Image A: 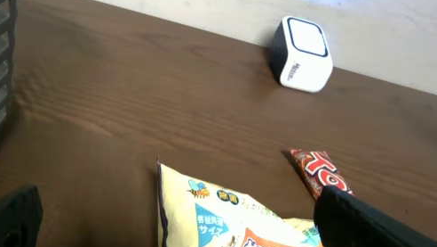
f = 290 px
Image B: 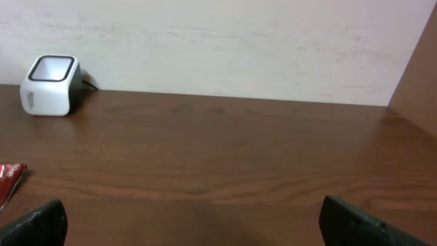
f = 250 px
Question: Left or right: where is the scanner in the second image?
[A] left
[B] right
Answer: A

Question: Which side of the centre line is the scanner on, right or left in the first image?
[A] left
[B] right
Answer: B

